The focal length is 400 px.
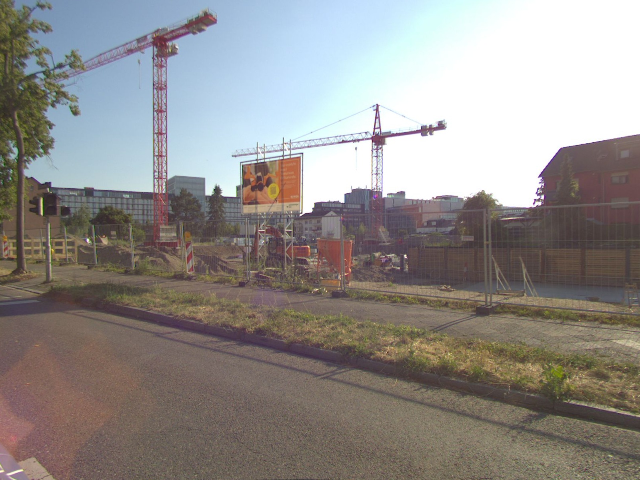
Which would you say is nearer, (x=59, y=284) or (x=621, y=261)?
(x=59, y=284)

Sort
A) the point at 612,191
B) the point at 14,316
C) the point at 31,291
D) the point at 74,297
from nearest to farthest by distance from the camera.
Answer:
the point at 14,316
the point at 74,297
the point at 31,291
the point at 612,191

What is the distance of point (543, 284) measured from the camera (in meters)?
36.1

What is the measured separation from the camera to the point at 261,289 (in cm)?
1106

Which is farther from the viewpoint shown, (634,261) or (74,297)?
(634,261)

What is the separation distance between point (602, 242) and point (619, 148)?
57.4ft

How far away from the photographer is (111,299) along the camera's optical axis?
9340mm

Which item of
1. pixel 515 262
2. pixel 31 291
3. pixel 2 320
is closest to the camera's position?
pixel 2 320

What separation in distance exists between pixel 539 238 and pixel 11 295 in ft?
144

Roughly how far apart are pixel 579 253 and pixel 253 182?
33.0 meters

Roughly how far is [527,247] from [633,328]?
117 ft

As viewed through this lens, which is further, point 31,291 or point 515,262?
point 515,262

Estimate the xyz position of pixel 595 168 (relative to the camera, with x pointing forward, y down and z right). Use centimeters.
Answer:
(4907, -826, 3257)

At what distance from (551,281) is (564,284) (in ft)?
4.58

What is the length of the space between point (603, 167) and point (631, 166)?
278cm

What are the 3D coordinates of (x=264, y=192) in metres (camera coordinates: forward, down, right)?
(15.16, -1.77, -2.13)

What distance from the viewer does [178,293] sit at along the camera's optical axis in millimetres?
10028

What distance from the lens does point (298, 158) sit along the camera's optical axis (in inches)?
562

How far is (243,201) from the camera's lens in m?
15.8

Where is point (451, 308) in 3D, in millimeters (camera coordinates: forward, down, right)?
(8305, 1350, 2669)

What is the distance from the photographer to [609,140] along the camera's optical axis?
2083 inches

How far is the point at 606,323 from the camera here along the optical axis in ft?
22.4

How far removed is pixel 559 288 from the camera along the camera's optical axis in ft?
111
